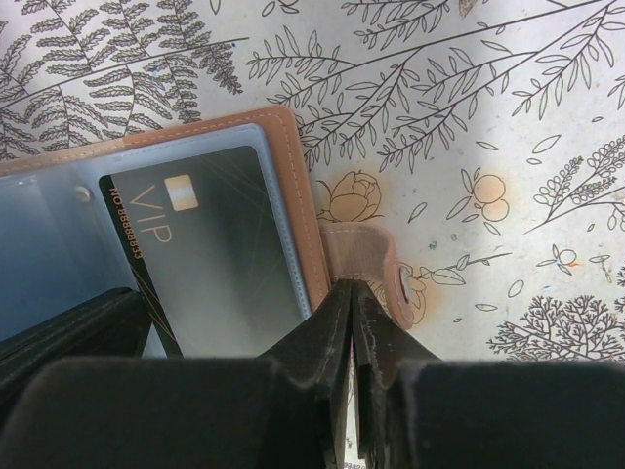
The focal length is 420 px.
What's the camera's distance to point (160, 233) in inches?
5.9 in.

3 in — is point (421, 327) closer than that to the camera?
No.

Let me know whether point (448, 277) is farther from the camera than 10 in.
No.

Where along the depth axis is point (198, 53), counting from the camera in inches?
5.3 in.

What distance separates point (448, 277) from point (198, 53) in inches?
4.3 in.

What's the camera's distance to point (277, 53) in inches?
5.2 in.

